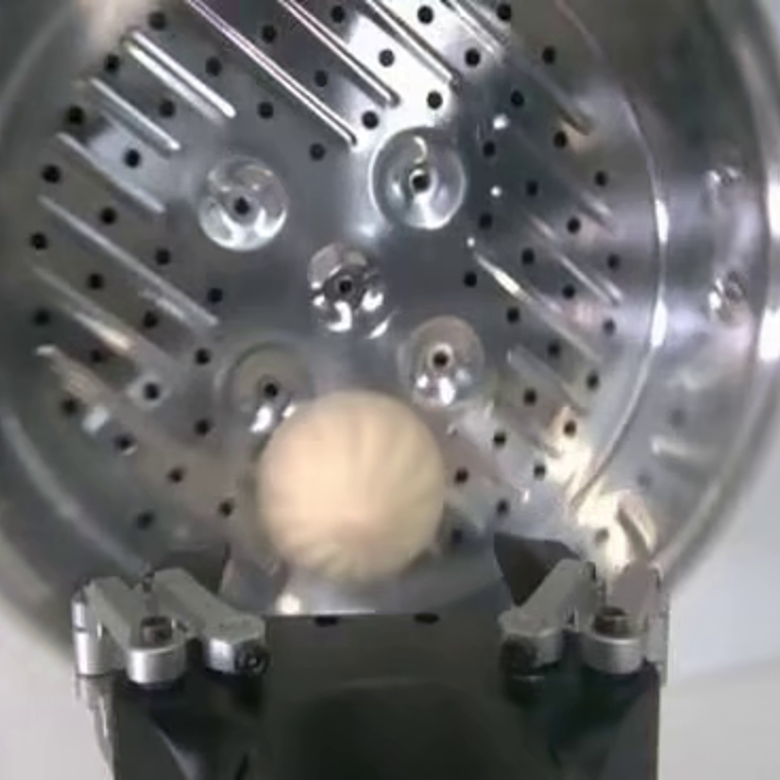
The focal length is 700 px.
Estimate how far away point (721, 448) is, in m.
0.25
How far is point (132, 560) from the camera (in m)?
0.28
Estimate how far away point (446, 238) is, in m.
0.29
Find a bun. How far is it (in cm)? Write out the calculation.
Pixel: (348, 492)
Endpoints: (350, 391), (350, 581)
Size in the image = 581 - 391 = 190 px
Actual size ≈ 7.1 cm
Distance = focal length * actual size / size in the image = 700 * 7.1 / 190 = 26.2 cm
